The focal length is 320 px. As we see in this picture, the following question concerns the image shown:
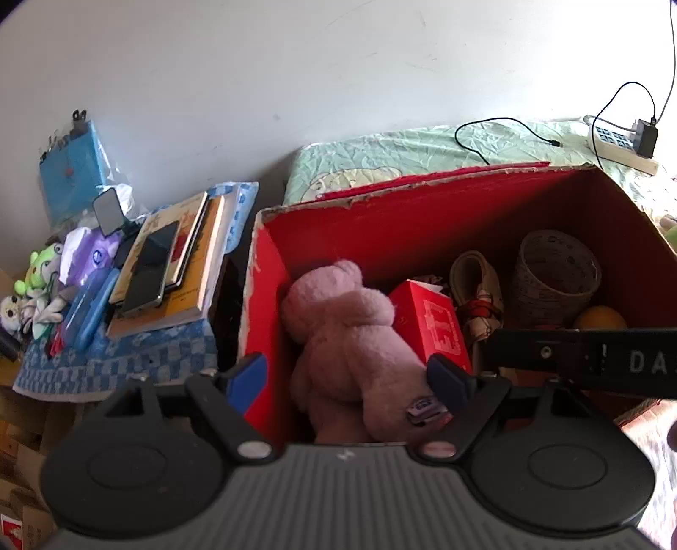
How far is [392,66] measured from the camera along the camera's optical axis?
1.516 feet

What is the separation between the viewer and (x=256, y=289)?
18.0 cm

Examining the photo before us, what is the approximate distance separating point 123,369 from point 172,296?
12.3 centimetres

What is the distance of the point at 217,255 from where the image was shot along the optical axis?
41.6 cm

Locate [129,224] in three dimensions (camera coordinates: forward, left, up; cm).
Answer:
(52.3, 45.1, 11.6)

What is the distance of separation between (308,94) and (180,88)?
0.252 meters

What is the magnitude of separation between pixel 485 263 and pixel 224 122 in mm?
538

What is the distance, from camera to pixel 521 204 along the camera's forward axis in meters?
0.231

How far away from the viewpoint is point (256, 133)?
0.549m

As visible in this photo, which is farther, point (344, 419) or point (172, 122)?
point (172, 122)

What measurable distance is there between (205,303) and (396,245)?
0.807ft

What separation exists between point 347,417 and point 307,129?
0.543 metres

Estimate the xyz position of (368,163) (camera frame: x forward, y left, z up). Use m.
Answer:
(0.491, -0.031, 0.193)

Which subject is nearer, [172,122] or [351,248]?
[351,248]

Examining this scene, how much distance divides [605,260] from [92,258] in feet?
2.462

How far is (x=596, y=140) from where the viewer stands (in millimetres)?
407

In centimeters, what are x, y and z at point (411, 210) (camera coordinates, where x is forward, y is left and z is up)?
(22.7, -4.6, 5.2)

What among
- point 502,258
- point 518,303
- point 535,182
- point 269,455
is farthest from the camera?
point 502,258

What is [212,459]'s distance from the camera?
53 millimetres

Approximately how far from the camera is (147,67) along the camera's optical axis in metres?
0.399

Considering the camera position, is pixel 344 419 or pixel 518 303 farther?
pixel 518 303

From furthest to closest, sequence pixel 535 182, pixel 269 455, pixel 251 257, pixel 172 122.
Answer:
pixel 172 122 > pixel 535 182 > pixel 251 257 > pixel 269 455

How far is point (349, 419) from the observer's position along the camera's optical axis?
160 mm
